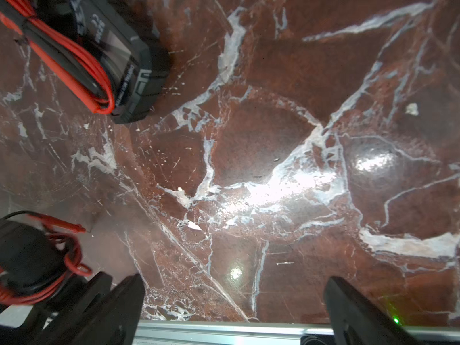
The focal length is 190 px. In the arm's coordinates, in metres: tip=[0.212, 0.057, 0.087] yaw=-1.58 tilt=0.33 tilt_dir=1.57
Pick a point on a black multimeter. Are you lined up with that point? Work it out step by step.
Black multimeter: pixel (99, 23)
Going straight down, the gripper lands at: (265, 192)
Gap right in the image ≈ -0.108 m
Gap up in the image ≈ 0.111 m
Image right, in the arm's axes = (cos(yaw), sin(yaw)) = (cos(-1.58), sin(-1.58)) = (-0.009, -1.000)
Image up, in the arm's axes = (-sin(yaw), cos(yaw)) = (1.000, -0.009)
Move = gap right × image right + gap up × image up = -0.108 × (-0.009, -1.000) + 0.111 × (1.000, -0.009) = (0.112, 0.107) m
Goal = tip + move = (0.212, 0.057) + (0.112, 0.107) = (0.324, 0.164) m
Length of the move = √(0.112² + 0.107²) = 0.155 m
Lined up (within 0.02 m)? 0.155 ≥ 0.02, so no
